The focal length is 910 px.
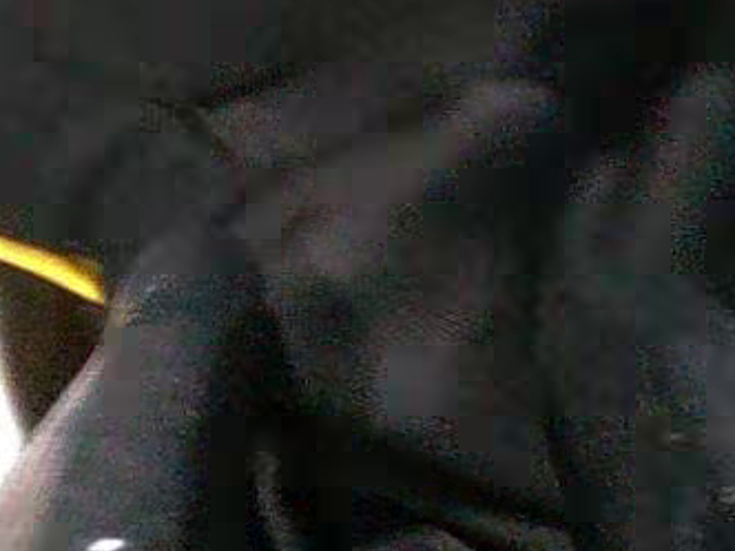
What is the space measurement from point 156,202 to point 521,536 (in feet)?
0.210

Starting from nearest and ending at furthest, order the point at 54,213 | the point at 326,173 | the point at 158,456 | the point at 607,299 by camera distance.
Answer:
the point at 158,456 → the point at 607,299 → the point at 326,173 → the point at 54,213

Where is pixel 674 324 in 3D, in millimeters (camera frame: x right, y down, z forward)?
(26, 4, 77)

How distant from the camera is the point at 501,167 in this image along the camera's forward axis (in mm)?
98

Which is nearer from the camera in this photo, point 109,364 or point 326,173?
point 109,364

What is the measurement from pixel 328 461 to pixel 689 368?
4.3 centimetres

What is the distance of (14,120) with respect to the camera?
0.432 ft

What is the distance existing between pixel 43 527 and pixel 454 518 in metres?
0.052

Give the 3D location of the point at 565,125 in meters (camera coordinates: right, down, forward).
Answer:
(0.022, -0.017, 0.099)

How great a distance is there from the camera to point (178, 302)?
80 millimetres

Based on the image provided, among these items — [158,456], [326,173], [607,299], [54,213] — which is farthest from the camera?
[54,213]

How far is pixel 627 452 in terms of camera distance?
71mm

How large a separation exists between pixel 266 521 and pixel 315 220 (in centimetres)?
3.4

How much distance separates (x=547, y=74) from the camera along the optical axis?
3.97 inches

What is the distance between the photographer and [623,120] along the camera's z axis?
3.98 inches

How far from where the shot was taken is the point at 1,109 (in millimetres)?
132

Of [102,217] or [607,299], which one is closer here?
[607,299]

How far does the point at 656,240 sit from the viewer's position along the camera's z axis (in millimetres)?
101

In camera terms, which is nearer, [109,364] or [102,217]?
[109,364]

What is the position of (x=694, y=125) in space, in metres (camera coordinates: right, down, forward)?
(0.036, -0.017, 0.100)

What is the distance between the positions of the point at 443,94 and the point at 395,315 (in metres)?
0.026

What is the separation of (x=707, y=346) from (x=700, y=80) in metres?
0.039

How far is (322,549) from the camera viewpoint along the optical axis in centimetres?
9.9
